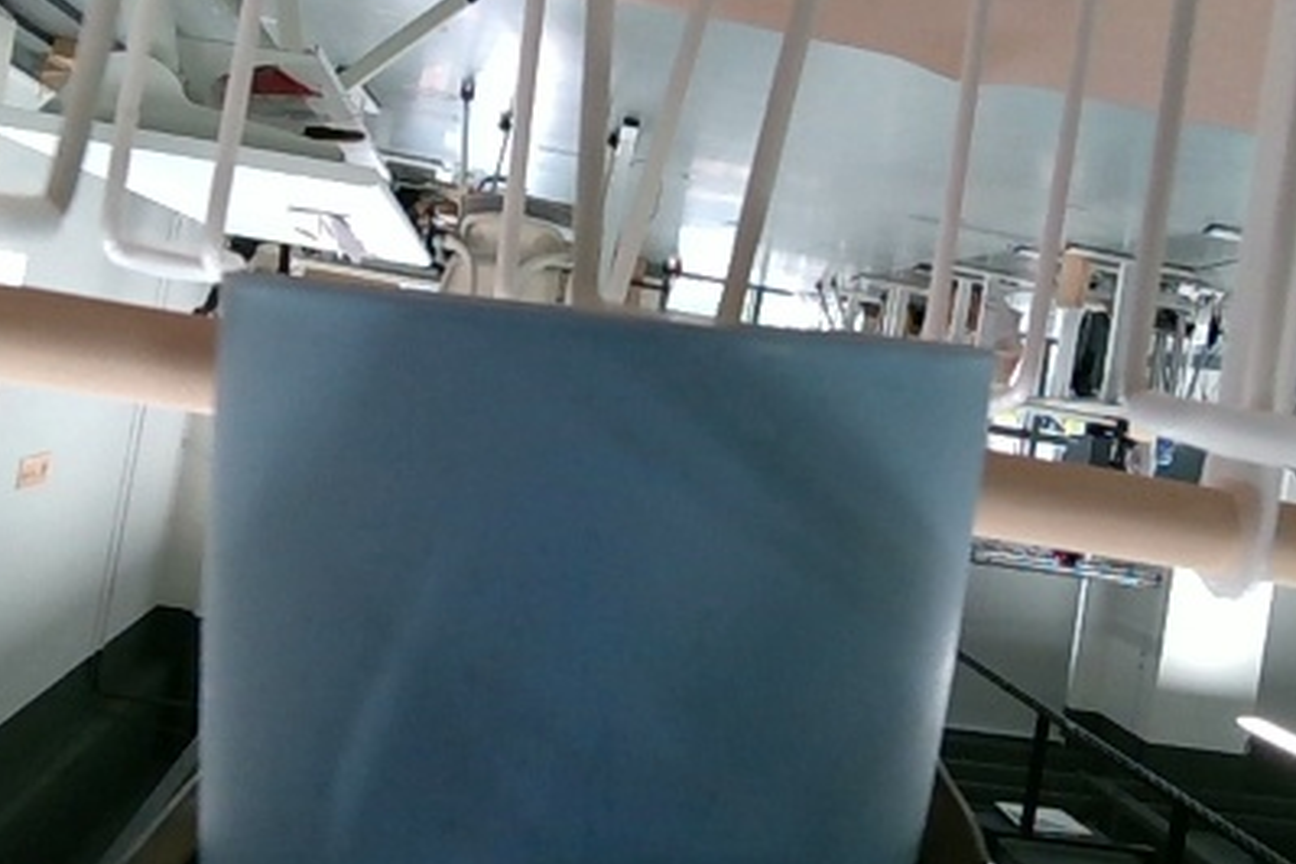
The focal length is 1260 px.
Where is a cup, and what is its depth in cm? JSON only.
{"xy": [586, 680], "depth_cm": 11.2}
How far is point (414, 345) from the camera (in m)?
0.11
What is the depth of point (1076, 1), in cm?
45.8
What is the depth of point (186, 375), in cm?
17.1
